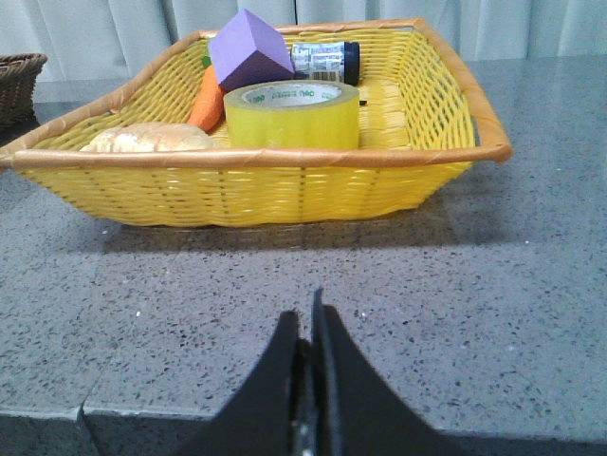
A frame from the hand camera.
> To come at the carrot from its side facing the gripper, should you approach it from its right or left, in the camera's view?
right
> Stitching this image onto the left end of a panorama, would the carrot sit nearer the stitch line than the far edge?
no
